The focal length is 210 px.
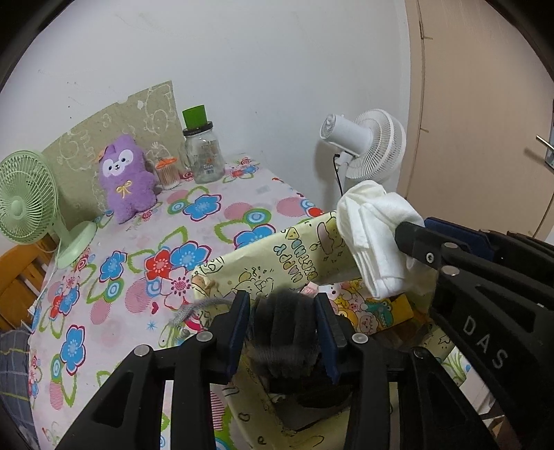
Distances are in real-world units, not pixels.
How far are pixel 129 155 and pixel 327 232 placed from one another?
0.491 meters

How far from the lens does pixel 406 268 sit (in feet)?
0.363

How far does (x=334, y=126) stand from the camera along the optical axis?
54.0cm

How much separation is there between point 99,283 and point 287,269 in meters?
0.350

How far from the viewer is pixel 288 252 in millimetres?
186

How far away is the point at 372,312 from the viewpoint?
0.147 metres

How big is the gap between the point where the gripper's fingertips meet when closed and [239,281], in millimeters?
61

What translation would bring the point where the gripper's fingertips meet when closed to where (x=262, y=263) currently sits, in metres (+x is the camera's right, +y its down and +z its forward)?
(-0.014, -0.016, 0.049)

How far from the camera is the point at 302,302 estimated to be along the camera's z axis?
0.379ft

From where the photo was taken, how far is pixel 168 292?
0.857 feet

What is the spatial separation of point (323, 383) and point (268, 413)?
4.5 centimetres

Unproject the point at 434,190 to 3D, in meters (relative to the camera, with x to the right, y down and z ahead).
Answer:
(0.804, -0.265, 0.870)

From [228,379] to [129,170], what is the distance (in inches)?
19.97

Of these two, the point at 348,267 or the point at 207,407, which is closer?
the point at 207,407

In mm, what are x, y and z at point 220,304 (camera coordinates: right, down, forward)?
(-40, 43, 137)

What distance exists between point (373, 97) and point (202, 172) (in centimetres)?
77.7

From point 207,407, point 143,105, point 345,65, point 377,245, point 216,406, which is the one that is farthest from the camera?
point 345,65

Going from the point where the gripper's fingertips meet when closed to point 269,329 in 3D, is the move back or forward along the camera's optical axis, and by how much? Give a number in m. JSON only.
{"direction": "back", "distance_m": 0.026}

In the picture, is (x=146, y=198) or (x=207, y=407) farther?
(x=146, y=198)

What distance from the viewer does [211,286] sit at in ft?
0.522

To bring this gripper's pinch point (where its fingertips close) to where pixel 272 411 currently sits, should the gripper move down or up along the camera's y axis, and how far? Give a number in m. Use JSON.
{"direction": "down", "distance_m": 0.087}

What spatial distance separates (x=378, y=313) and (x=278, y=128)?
64.5 centimetres

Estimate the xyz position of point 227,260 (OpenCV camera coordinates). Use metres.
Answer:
(-0.040, 0.014, 0.163)

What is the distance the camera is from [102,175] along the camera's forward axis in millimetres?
367

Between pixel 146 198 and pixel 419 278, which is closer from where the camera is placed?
pixel 419 278

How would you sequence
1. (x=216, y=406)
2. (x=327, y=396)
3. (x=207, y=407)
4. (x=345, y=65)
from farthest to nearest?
(x=345, y=65), (x=216, y=406), (x=327, y=396), (x=207, y=407)

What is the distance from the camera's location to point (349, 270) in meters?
0.241
